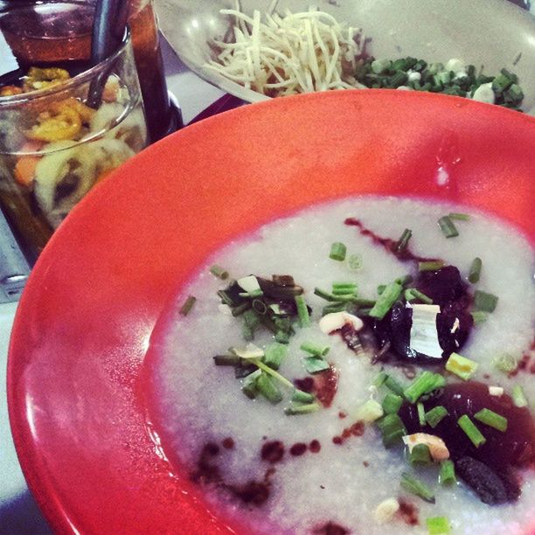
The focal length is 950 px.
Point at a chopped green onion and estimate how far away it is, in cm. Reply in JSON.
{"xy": [423, 385], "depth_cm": 28.7}
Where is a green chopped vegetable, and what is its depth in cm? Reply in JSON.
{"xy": [471, 431], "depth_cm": 27.7}
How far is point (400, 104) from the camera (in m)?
0.357
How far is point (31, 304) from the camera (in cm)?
28.1
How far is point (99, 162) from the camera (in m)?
0.351
